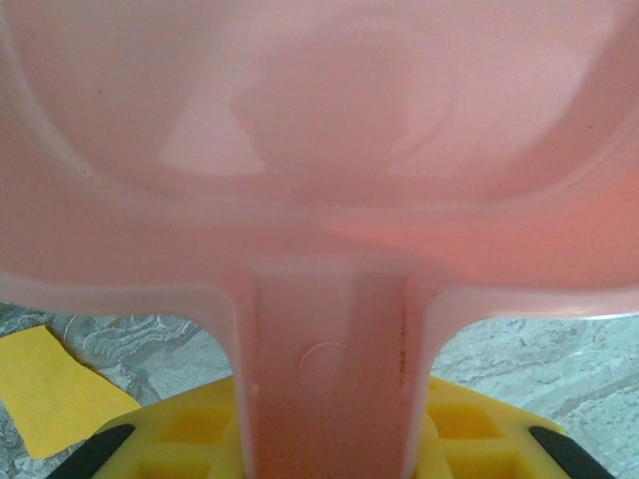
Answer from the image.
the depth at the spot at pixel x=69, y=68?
3.1 inches
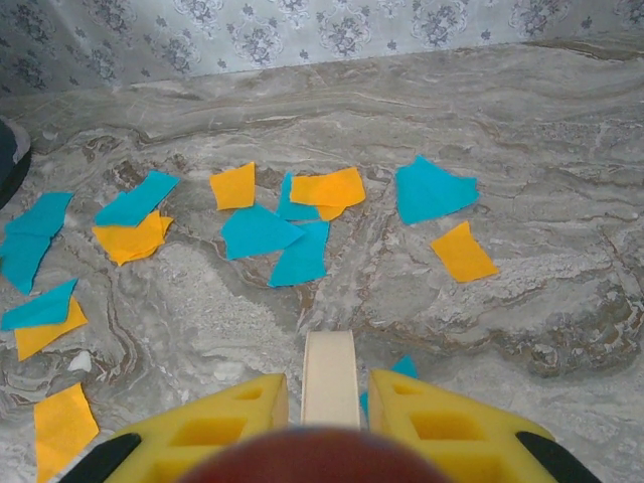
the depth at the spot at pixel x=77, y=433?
11.8 inches
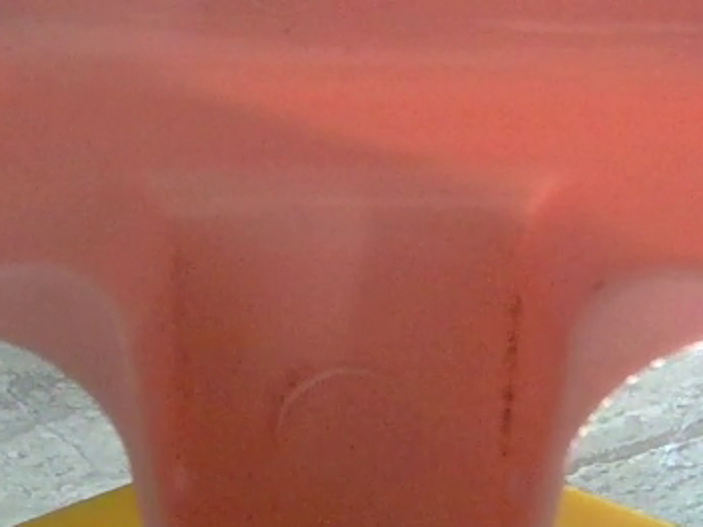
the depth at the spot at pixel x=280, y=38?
2.6 inches
